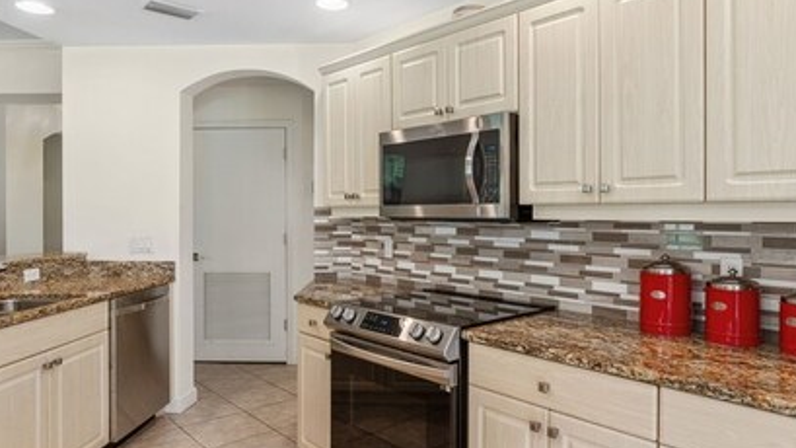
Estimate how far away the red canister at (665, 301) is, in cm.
190.4
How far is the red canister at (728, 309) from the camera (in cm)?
175.2
